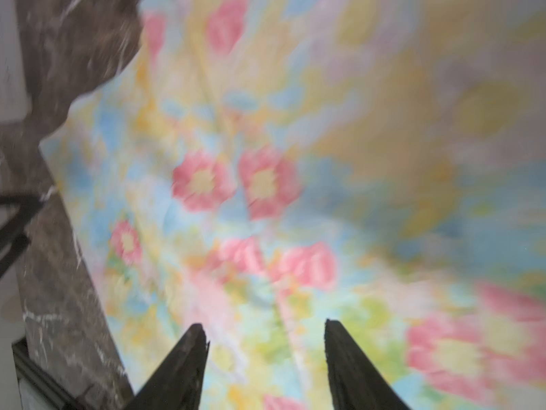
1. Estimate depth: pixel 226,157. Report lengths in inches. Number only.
6.5
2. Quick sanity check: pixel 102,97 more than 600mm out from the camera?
nope
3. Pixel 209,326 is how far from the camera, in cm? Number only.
19.4
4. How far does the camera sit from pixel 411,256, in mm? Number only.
128
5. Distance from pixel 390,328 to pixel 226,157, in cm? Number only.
14.6
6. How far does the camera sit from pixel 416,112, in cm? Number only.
11.8
